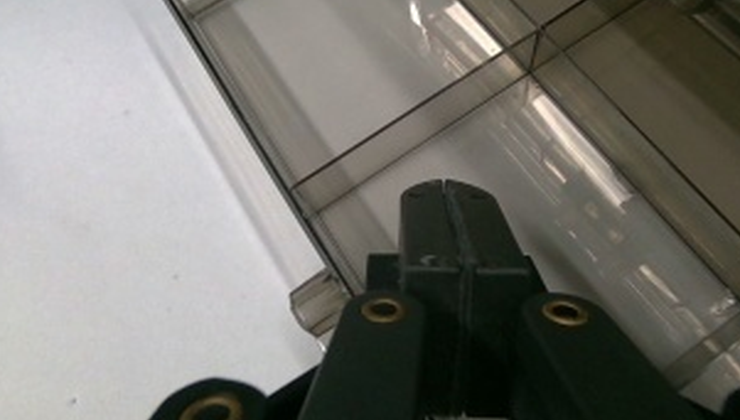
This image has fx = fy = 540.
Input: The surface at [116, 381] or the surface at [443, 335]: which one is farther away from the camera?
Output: the surface at [116, 381]
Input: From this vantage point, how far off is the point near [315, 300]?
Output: 12cm
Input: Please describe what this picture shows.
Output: A black robotic gripper with closed jaws is positioned over a transparent, smoke-tinted plastic container with dividers, which rests on a plain white surface.
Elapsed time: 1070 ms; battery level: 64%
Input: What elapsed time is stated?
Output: 1070 ms
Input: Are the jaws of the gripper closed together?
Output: Yes, the jaws of the gripper are closed together.
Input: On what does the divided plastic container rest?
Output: On a white surface
